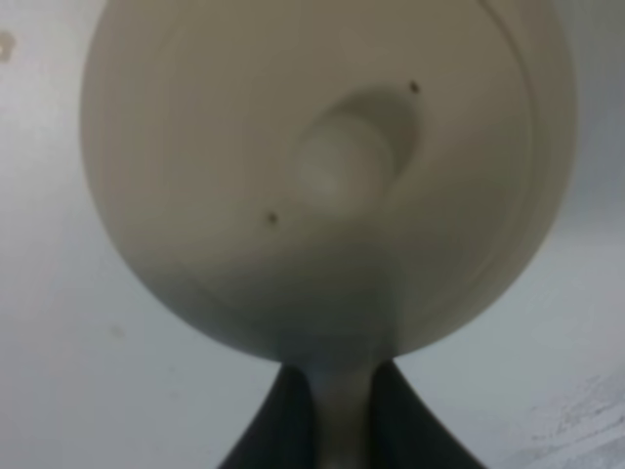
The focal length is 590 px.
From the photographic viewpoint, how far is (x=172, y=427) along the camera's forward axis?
20.6 centimetres

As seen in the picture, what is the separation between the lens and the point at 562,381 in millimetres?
206

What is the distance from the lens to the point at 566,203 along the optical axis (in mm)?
175

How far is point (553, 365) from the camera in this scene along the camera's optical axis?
204 mm

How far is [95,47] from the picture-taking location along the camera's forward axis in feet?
0.480

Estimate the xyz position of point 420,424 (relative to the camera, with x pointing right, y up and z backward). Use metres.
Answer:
(0.016, -0.028, -0.089)

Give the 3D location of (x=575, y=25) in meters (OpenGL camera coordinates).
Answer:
(0.067, 0.054, -0.150)

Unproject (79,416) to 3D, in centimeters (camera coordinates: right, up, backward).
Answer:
(-7.9, -6.1, -20.2)

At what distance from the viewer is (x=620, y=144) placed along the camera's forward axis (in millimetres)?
164

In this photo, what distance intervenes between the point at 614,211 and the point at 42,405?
193 millimetres

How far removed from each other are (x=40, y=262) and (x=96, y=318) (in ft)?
0.077

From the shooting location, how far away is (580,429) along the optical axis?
0.215 metres

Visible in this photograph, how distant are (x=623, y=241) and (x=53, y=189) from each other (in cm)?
16.7

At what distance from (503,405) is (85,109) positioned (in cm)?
16.8

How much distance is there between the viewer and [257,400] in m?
0.203

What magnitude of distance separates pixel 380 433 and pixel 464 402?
0.424 ft

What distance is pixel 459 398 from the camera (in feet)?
0.691

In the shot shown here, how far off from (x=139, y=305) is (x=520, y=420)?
140 mm

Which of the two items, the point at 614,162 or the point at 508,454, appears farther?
the point at 508,454

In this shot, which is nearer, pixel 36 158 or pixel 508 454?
pixel 36 158
